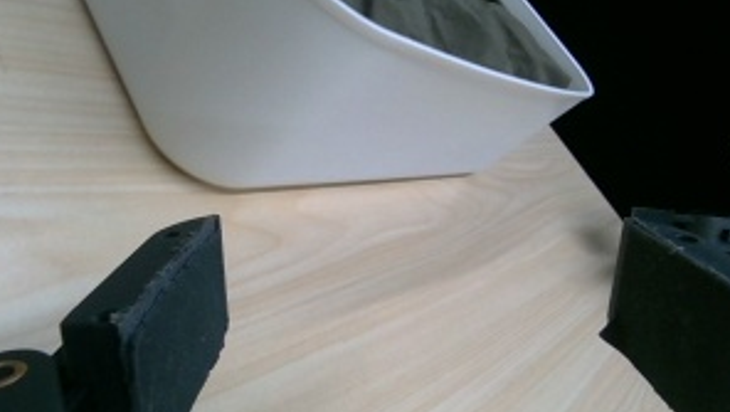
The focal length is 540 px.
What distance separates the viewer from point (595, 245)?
1.507 ft

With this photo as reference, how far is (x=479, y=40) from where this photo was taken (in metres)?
0.333

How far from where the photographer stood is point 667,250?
8.3 cm

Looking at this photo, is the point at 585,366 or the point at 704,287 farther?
the point at 585,366

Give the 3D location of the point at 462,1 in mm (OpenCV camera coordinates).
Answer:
(64, -133, 349)

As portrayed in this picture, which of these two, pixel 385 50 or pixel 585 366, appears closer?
pixel 385 50

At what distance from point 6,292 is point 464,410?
0.180 m

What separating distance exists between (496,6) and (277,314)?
0.875 feet

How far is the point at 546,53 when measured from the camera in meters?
0.356

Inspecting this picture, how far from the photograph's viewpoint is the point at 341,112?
0.626 feet

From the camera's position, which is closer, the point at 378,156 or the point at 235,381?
the point at 235,381

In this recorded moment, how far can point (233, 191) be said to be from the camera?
0.738 ft

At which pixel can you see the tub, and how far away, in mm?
(344, 99), 184 mm

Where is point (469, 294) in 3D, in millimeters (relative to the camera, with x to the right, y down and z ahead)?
(58, 49, 292)

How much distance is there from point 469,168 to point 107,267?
240mm

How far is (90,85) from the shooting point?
8.19 inches

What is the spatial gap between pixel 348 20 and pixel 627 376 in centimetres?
31.5

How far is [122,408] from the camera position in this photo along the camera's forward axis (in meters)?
0.063
